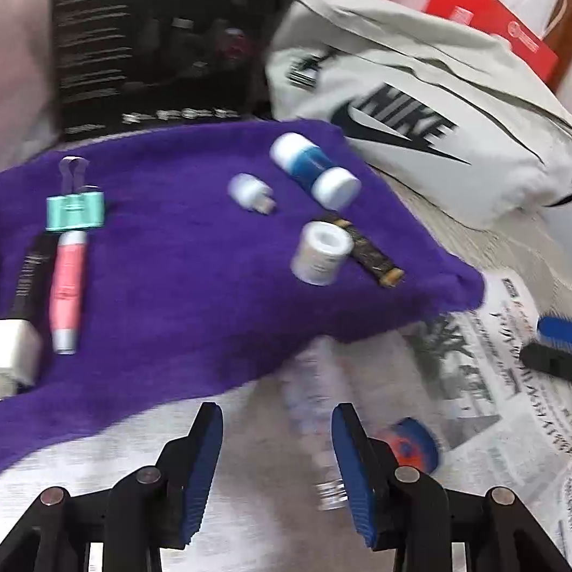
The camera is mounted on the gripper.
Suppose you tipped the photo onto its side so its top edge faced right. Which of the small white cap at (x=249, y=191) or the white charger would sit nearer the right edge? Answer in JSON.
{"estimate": "the small white cap"}
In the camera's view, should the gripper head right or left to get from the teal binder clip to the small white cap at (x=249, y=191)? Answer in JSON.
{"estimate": "right"}
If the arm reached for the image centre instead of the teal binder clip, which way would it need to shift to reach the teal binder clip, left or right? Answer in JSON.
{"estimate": "left"}
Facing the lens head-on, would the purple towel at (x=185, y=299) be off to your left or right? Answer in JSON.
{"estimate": "right"}
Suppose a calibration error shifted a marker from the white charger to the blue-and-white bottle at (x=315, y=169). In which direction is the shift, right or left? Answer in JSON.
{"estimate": "right"}
